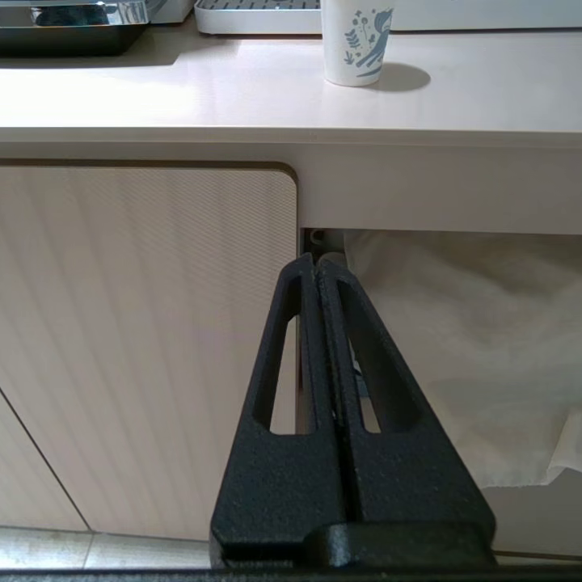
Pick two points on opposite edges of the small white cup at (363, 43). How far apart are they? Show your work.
Physical size ≈ 5.5 cm
Edge pixels: (323, 43), (386, 43)
Size in pixels = 386 - 323 = 63 px
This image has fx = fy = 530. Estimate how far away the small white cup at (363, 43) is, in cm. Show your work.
Distance = focal length × physical size / size in pixels = 530 × 5.5 / 63 = 46.3 cm
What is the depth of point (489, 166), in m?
0.440
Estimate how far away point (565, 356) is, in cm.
71.9
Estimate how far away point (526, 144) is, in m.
0.422
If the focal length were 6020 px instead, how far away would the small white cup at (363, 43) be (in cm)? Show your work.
Distance = focal length × physical size / size in pixels = 6020 × 5.5 / 63 = 525.6 cm
